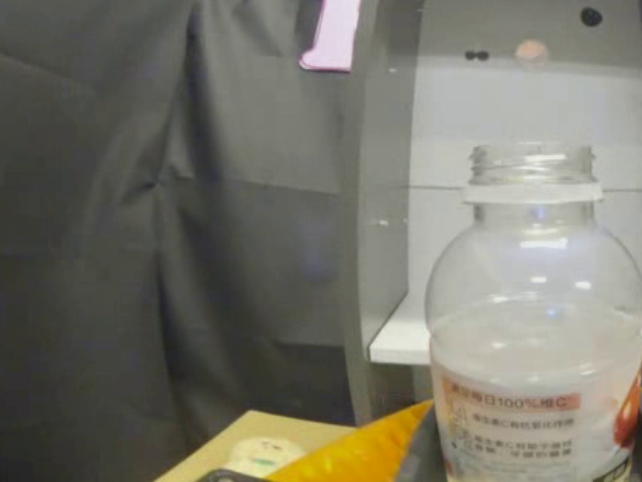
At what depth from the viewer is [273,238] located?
1065 mm

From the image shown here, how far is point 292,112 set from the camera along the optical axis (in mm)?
1146

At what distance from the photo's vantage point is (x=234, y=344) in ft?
3.601

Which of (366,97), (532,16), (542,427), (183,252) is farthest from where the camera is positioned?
(183,252)

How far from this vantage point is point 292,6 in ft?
4.012

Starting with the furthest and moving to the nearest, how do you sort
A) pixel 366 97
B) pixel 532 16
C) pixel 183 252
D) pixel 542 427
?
pixel 183 252 > pixel 532 16 > pixel 366 97 > pixel 542 427

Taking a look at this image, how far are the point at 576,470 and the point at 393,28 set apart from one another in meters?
0.483

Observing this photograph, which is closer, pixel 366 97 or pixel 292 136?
pixel 366 97

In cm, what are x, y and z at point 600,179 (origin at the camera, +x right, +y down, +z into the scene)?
(39.8, -9.4, 55.0)

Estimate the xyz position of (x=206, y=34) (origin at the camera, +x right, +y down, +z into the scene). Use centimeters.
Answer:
(-40.7, -65.1, 122.2)

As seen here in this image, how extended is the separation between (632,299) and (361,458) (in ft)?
0.309

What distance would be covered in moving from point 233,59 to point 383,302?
102.7cm

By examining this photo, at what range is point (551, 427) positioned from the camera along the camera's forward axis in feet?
0.310

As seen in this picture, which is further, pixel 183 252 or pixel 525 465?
pixel 183 252

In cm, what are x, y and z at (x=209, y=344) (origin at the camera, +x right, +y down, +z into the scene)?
(-30.6, 29.7, 111.1)

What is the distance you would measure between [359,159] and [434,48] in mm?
361

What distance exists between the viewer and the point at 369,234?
0.421 m

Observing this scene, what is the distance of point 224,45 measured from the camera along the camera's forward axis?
122.0 centimetres

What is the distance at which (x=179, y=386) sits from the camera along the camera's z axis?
1.147 meters

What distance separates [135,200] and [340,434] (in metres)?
0.762

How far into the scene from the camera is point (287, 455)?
632 mm

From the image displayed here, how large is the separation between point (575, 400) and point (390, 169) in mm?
435

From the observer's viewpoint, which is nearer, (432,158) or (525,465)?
(525,465)
